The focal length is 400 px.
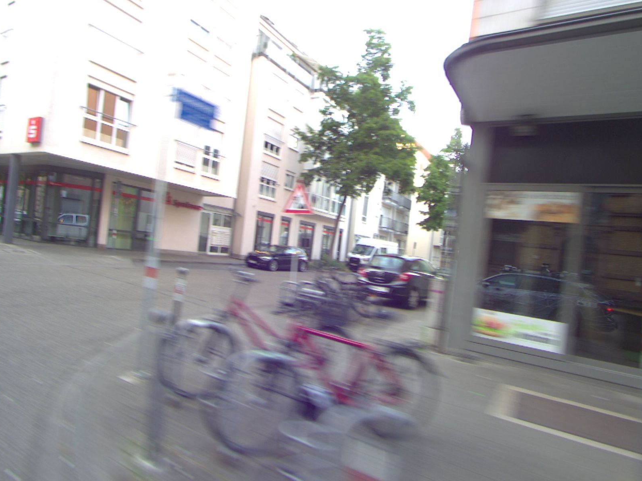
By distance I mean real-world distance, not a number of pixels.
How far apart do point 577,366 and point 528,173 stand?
259 centimetres

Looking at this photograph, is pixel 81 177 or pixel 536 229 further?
pixel 81 177

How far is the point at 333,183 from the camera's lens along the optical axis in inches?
1079

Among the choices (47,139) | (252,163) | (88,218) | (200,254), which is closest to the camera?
(47,139)

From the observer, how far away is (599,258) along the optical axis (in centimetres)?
949

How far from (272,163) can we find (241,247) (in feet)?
19.3

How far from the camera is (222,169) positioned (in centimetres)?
1969

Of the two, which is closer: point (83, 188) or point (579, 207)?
point (579, 207)

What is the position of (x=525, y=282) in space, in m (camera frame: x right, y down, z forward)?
(2.96, 0.59, 5.87)

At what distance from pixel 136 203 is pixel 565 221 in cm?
1778

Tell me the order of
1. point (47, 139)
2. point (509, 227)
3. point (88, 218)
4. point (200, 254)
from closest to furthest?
point (509, 227) < point (47, 139) < point (88, 218) < point (200, 254)

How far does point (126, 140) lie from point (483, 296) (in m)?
15.5

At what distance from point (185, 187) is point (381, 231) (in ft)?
86.1

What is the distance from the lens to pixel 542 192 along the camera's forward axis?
564 cm

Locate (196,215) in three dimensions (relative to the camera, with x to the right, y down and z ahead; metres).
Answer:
(-6.88, -1.32, 21.56)

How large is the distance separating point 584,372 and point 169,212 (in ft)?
61.6

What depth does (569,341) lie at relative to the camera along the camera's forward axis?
537cm

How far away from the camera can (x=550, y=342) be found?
5.46 m

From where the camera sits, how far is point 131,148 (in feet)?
50.3

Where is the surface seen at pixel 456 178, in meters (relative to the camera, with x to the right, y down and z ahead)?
(2.07, -0.92, 6.20)

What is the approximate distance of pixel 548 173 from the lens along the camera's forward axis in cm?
563

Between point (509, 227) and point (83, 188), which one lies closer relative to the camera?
point (509, 227)

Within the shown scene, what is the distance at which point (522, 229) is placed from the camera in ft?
19.4
